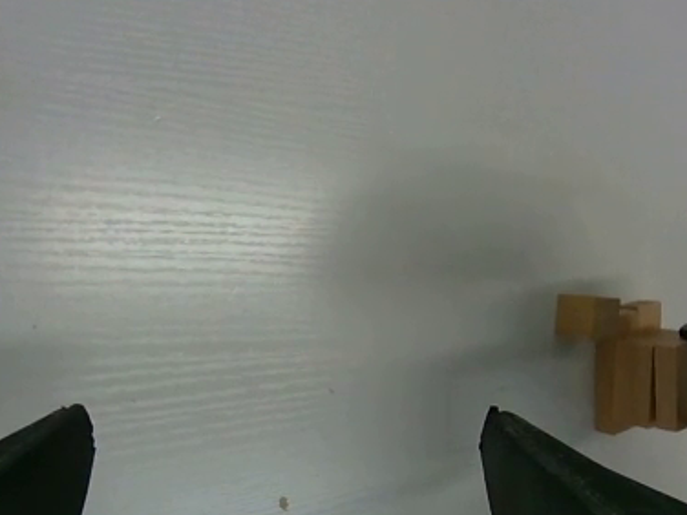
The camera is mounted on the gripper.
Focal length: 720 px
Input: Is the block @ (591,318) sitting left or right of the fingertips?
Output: Right, as far as I can tell.
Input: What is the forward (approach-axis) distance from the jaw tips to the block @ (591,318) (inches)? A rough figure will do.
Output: 7in.
